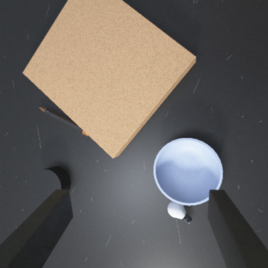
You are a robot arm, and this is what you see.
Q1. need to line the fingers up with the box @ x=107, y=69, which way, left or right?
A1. Left.

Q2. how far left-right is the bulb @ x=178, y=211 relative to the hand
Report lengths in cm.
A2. 4.4 centimetres to the right.

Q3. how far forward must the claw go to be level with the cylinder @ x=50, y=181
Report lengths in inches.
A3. Roughly 7.2 inches.

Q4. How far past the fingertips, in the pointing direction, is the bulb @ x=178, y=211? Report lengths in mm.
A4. Roughly 139 millimetres.

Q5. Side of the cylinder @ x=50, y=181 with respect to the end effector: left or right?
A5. Left.

